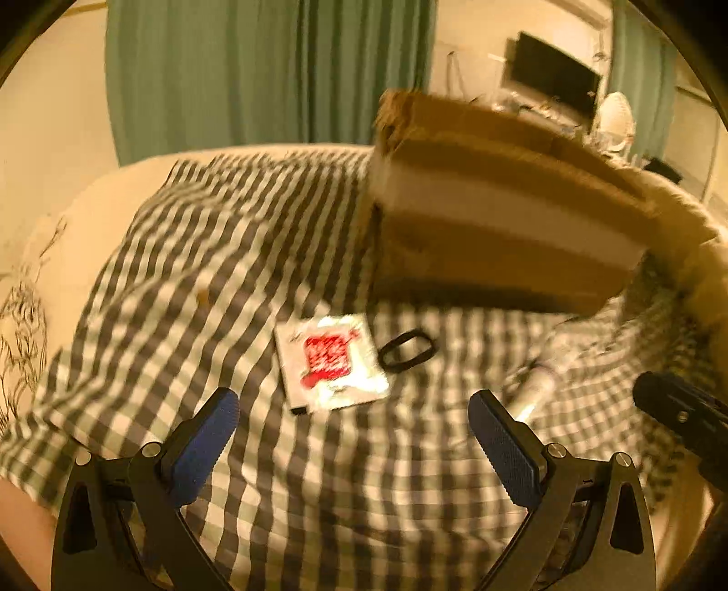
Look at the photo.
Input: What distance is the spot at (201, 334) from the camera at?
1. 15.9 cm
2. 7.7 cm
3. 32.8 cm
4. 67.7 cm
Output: 1
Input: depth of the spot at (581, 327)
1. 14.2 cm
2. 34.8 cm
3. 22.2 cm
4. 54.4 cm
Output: 3
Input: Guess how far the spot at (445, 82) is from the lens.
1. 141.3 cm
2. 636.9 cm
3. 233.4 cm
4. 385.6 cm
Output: 1
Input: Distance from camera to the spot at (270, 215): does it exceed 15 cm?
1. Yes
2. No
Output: 1
